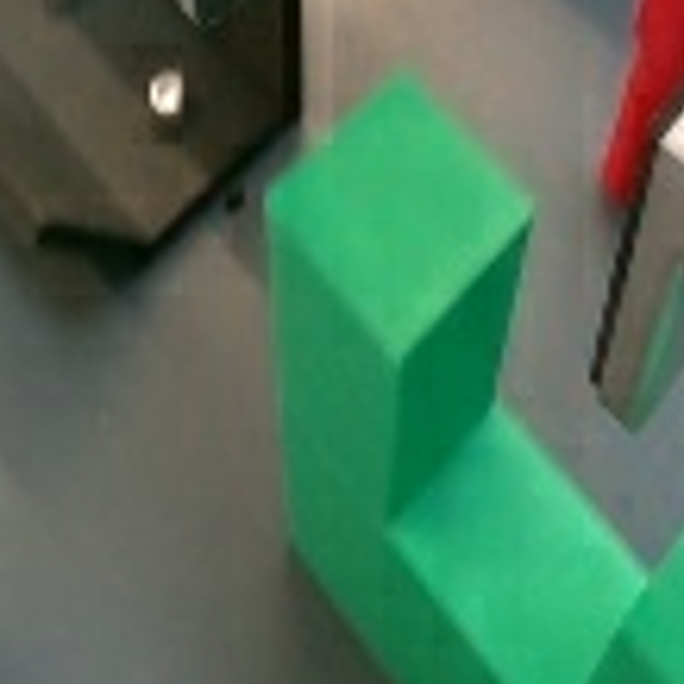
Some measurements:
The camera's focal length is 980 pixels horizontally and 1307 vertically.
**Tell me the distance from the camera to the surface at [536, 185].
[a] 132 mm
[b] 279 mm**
b

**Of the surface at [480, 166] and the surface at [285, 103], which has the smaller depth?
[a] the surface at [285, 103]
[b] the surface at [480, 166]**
b

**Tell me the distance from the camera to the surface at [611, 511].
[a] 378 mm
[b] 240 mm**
b

